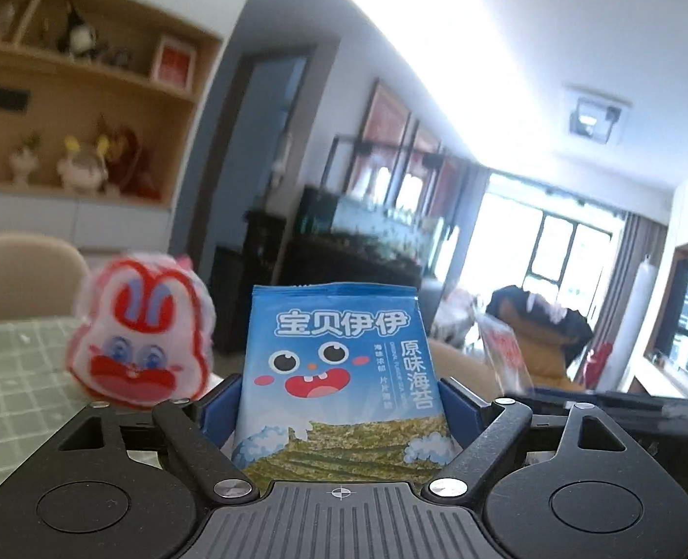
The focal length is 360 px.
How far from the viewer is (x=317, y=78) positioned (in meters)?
2.351

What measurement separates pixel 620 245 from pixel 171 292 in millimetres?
4703

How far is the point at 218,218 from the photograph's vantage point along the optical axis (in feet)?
9.812

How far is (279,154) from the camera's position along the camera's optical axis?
2.438 meters

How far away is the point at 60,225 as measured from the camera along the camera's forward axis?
39.30 inches

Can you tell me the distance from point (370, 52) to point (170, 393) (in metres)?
2.881

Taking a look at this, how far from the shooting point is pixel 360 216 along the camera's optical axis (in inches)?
96.26

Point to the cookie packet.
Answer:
(505, 357)

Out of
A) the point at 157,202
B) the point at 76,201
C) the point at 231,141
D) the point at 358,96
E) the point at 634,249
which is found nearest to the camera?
the point at 76,201

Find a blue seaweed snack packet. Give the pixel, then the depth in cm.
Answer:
(339, 357), 14.7 cm

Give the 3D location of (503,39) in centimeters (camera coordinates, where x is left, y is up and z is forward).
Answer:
(-116.7, 177.2, 207.5)

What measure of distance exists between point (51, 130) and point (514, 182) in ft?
15.289

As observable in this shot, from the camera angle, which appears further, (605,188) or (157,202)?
(605,188)

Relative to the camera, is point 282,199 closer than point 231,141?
Yes

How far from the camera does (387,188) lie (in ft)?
10.913

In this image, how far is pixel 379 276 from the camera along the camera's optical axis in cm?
212.2

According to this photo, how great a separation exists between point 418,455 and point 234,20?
67.89 inches

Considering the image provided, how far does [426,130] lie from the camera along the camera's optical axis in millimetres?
3641

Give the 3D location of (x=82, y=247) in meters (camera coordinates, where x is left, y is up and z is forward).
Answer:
(0.959, 0.129, 1.097)
